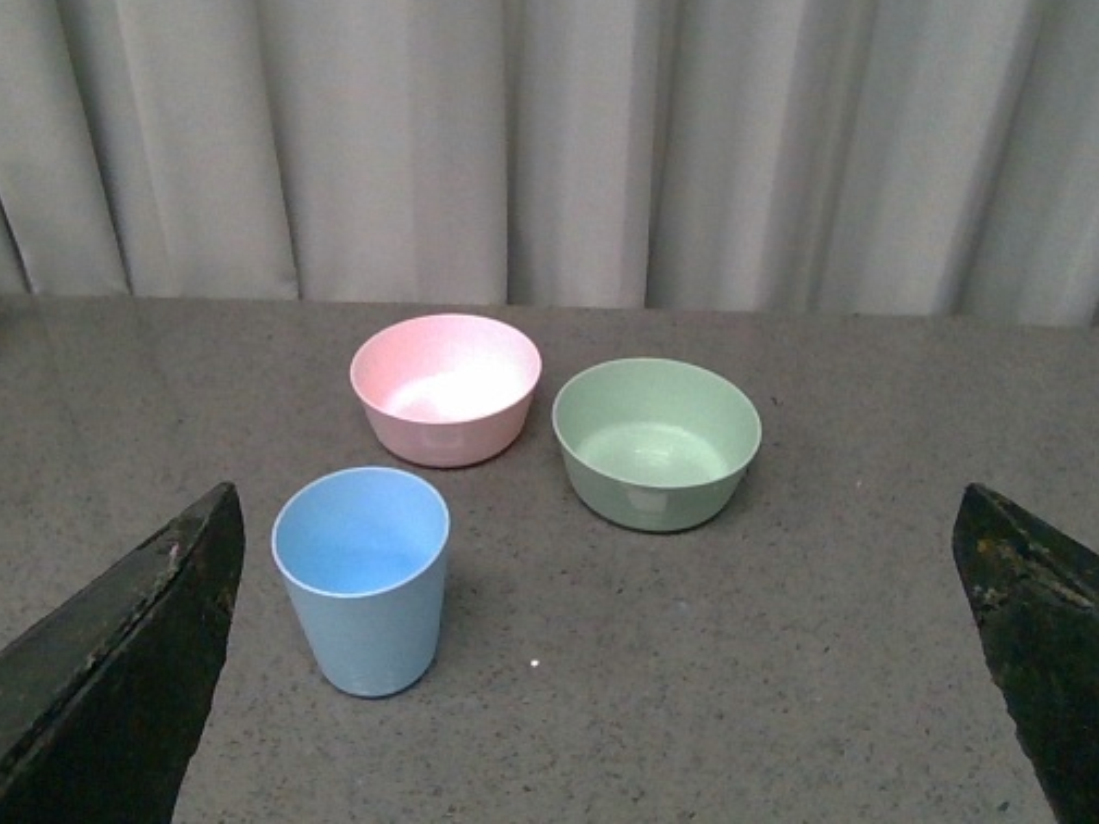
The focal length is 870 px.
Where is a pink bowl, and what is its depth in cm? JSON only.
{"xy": [445, 383], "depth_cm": 59.9}
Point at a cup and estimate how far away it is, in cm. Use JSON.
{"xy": [362, 535], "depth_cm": 41.6}
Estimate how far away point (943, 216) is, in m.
0.665
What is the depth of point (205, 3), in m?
0.584
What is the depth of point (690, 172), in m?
0.679
